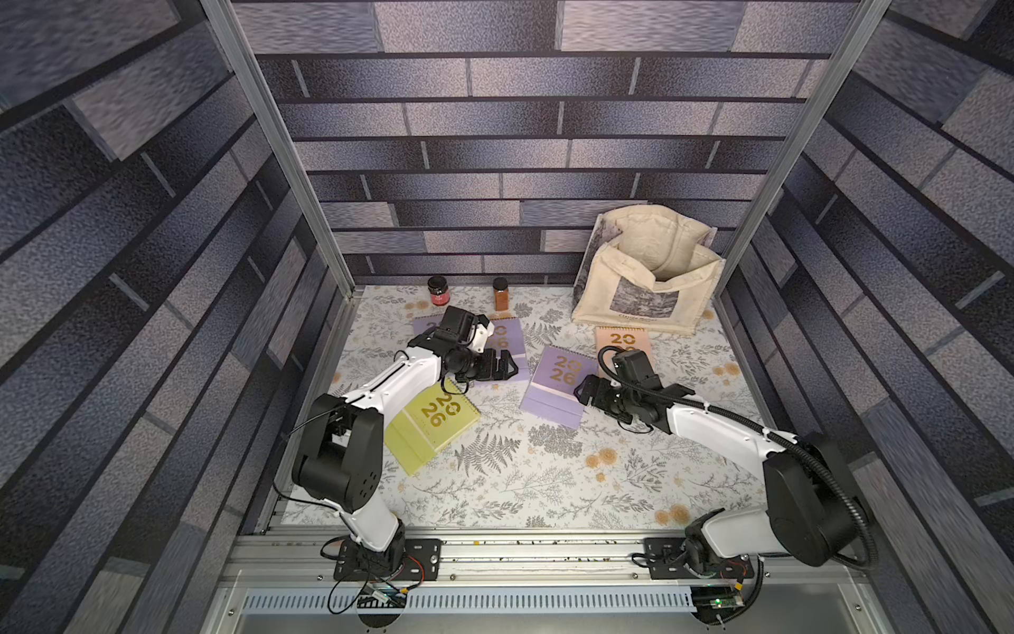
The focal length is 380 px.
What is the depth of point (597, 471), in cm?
87.0
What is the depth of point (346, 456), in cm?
46.6
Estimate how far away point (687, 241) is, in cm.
101.3
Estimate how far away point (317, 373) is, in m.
1.093
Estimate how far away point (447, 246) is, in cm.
116.0
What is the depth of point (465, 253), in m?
1.179
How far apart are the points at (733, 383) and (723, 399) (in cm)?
6.5
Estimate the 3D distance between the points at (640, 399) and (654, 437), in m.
0.281
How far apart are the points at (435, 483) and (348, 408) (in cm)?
43.4
